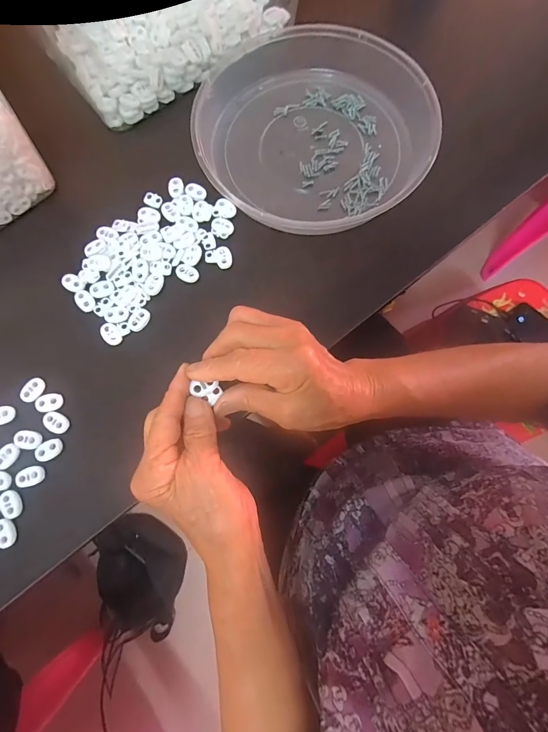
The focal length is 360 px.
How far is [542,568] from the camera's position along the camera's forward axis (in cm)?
18.8

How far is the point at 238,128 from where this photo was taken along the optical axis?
0.383m

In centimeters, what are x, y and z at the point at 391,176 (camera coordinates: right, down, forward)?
(11.9, -19.2, 36.2)

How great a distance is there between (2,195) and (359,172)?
1.134ft

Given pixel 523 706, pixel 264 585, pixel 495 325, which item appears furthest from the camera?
pixel 495 325

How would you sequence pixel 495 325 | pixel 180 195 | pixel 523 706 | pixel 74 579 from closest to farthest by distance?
pixel 523 706 < pixel 180 195 < pixel 495 325 < pixel 74 579

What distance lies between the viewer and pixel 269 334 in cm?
24.0

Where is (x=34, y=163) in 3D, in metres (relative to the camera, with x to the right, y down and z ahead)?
(-0.225, -0.191, 0.334)

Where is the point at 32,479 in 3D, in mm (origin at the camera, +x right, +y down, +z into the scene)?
(-200, 94, 295)

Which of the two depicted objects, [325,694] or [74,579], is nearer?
[325,694]

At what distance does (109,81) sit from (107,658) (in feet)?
3.651

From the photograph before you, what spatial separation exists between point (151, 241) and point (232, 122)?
0.543ft

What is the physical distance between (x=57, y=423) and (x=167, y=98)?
1.166 ft

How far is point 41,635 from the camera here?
738mm

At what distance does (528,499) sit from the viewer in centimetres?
22.8

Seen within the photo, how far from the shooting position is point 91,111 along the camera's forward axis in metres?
0.367

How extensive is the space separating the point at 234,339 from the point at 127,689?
3.530 feet

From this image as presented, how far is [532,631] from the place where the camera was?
16.5 centimetres

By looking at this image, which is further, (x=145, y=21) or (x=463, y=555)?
(x=145, y=21)

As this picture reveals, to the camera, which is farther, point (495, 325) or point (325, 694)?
point (495, 325)

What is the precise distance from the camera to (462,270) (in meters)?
1.134

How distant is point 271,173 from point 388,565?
1.227 feet

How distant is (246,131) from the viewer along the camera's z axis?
0.382 m
